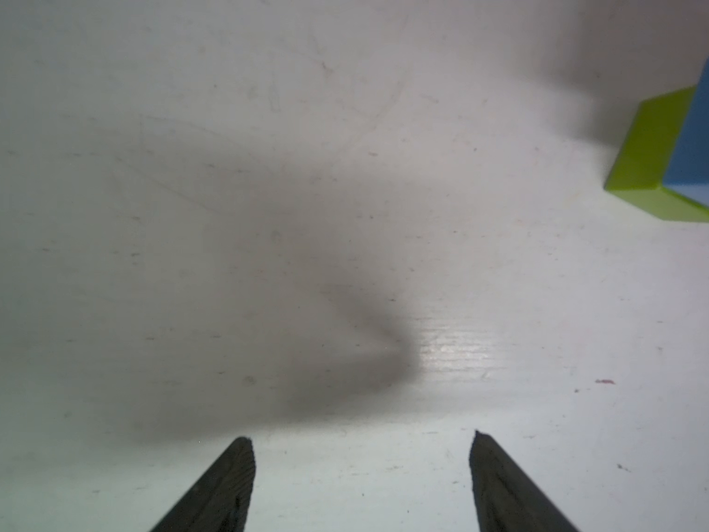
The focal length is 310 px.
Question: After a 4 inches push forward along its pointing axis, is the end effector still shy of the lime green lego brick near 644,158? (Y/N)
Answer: N

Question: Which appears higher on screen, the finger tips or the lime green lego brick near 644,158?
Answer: the lime green lego brick near 644,158

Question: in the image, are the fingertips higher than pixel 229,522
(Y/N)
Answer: Y

